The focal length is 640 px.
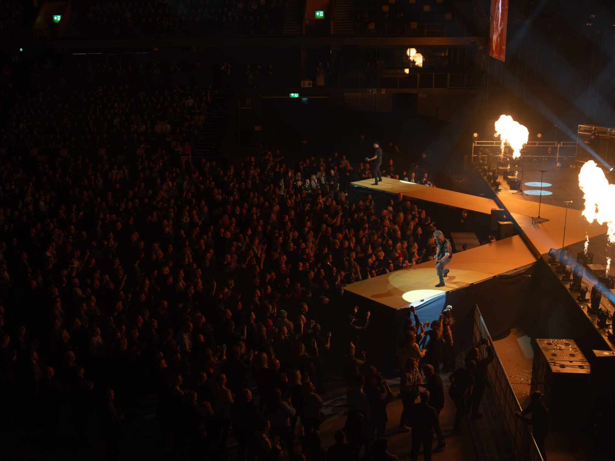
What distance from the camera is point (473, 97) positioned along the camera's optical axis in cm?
2697

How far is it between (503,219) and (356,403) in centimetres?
951

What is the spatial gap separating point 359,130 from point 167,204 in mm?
12487

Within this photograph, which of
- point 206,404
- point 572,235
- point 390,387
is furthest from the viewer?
point 572,235

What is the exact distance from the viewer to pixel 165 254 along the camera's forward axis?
12291mm

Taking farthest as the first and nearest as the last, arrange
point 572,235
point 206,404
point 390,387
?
point 572,235 → point 390,387 → point 206,404

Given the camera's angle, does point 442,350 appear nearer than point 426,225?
Yes

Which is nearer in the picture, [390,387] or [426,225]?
[390,387]

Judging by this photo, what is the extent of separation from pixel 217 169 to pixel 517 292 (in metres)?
8.50

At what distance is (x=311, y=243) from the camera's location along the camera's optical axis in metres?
12.1

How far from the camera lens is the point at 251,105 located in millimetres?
25626

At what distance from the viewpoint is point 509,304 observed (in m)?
13.1

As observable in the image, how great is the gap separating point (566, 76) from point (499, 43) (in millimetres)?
5637

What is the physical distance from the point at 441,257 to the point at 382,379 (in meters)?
4.44

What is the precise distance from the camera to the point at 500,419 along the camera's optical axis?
9265 mm

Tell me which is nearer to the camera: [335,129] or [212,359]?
[212,359]

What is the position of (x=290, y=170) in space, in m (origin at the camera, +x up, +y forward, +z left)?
(1.77, 18.89, 0.51)

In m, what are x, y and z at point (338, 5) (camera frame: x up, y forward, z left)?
(9.88, 28.41, -1.33)

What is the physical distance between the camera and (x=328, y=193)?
16.6 meters

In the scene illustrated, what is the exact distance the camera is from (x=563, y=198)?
18513mm

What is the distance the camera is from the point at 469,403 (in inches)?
361

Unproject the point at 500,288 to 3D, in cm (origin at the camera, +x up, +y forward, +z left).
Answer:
(-114, 1268, -376)

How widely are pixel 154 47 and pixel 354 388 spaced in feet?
75.2
